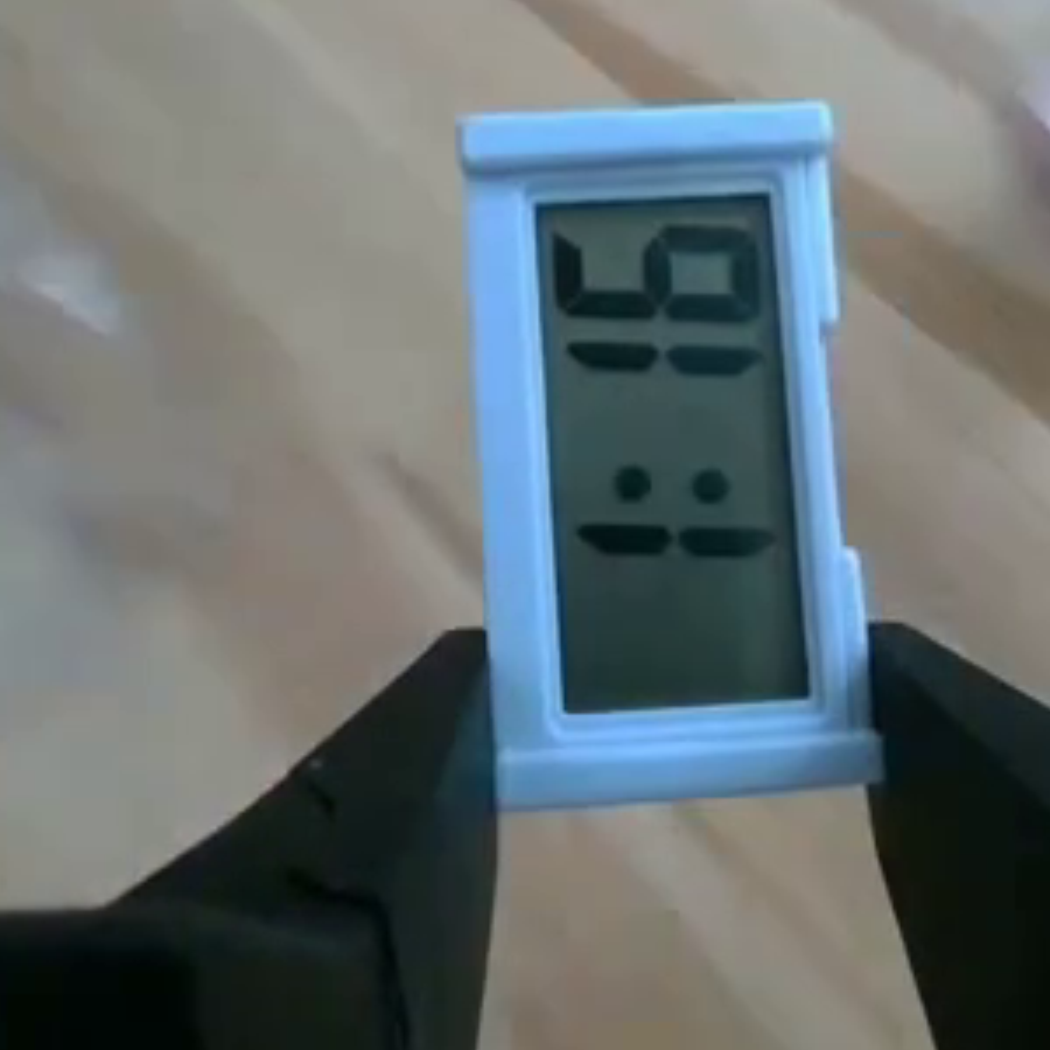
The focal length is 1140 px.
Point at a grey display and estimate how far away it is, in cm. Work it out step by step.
Location: (663, 323)
Endpoints: (651, 201), (686, 704)
Size in pixels = sqrt((686 - 651)^2 + (704 - 201)^2) = 504 px
Physical size ≈ 4.4 cm
Depth = focal length * physical size / size in pixels = 1140 * 4.4 / 504 = 10.0 cm
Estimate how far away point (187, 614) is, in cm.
21.4
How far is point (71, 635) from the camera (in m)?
0.217
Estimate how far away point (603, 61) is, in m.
0.245
